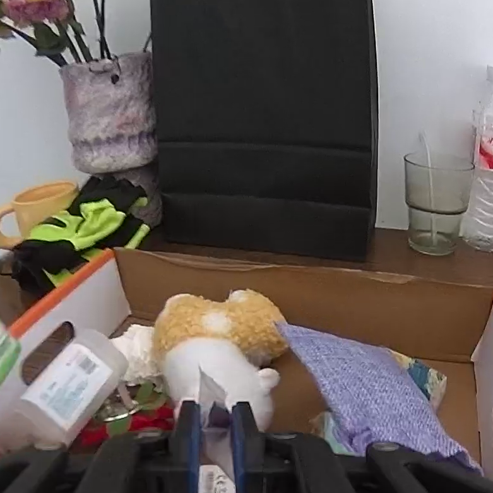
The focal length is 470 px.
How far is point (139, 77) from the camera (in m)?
0.528
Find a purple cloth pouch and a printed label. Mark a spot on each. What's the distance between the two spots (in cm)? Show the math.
Purple cloth pouch: pixel (372, 397), depth ≈ 22.0 cm
Printed label: pixel (74, 377), depth ≈ 27.6 cm
Offset across the image ≈ 16.4 cm
Depth offset = 27.6 - 22.0 = 5.6 cm
Total distance = sqrt(offset across the image^2 + depth offset^2) = sqrt(16.4^2 + 5.6^2) = 17.3 cm
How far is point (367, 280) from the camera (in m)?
0.335
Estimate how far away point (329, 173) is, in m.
0.474
